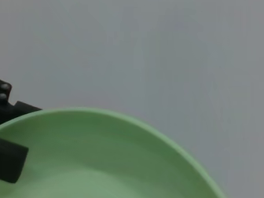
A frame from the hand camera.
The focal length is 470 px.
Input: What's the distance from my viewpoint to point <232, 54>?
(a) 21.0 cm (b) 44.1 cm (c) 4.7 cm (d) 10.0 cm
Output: b
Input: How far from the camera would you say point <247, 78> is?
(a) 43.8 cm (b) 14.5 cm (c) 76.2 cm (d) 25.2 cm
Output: a
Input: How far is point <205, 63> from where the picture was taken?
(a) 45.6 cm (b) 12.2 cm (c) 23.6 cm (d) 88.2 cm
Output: a
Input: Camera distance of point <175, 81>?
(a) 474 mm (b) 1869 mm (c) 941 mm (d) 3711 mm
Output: a
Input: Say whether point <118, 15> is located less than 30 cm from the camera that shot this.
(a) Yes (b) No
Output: b
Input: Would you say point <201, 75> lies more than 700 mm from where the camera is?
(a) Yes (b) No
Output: b
